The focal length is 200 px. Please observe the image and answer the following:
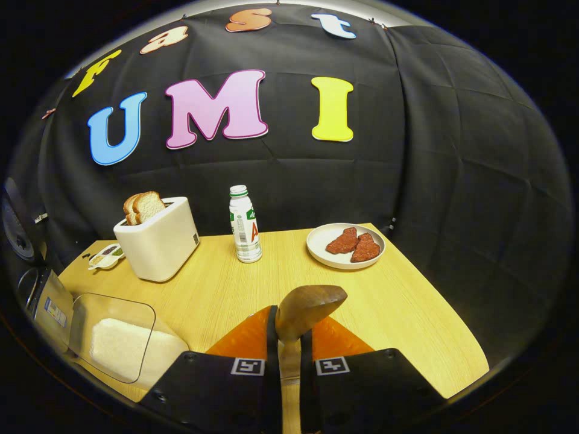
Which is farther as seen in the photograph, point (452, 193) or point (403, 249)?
point (403, 249)

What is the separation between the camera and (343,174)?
2.194ft

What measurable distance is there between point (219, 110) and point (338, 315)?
2.308 ft

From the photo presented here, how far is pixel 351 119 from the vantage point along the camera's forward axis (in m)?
0.592

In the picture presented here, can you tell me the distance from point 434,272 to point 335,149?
2.361 ft

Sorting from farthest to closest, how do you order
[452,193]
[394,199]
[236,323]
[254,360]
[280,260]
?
[394,199] > [452,193] > [280,260] > [236,323] > [254,360]

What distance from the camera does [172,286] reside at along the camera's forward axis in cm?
35.3

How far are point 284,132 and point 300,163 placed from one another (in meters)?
0.128

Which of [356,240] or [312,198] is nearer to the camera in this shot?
[356,240]

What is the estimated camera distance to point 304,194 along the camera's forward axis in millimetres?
674

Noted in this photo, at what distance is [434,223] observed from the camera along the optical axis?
24.68 inches

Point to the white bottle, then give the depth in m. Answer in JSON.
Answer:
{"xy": [244, 224], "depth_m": 0.408}

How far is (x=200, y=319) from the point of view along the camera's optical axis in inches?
10.69

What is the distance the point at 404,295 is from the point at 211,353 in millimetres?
363

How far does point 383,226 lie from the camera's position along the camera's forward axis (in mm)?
796

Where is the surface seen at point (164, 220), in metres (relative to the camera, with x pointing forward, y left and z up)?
(0.373, 0.284, -0.007)

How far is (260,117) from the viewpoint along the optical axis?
0.547 meters

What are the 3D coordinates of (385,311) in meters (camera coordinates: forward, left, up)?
(0.271, -0.170, -0.187)

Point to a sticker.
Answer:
(55, 312)
